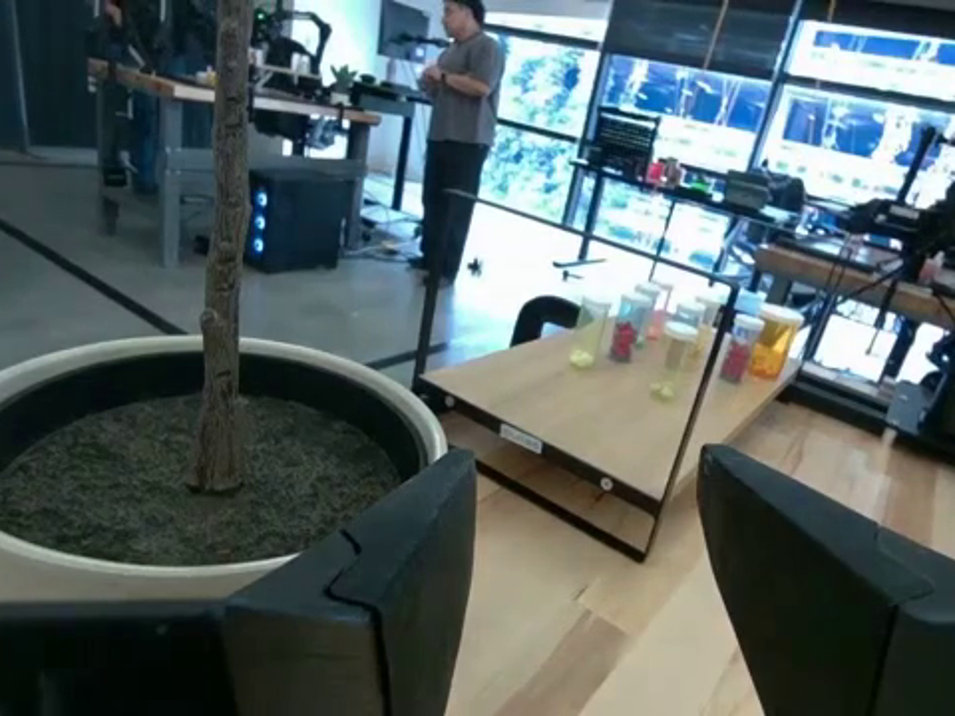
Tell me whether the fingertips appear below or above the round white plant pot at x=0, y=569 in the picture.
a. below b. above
b. above
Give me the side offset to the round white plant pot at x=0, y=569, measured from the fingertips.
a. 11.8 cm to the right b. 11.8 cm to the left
b. 11.8 cm to the left
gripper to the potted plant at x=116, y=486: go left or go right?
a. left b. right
a. left
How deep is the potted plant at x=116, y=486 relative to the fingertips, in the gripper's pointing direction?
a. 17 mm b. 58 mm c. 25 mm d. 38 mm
b. 58 mm
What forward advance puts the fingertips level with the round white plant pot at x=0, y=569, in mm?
11 mm
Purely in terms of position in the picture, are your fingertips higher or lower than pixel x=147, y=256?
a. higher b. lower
b. lower
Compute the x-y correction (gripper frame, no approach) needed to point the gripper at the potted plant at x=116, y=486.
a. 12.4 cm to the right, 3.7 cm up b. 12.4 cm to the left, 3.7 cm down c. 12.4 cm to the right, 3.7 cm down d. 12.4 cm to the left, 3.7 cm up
b. 12.4 cm to the left, 3.7 cm down
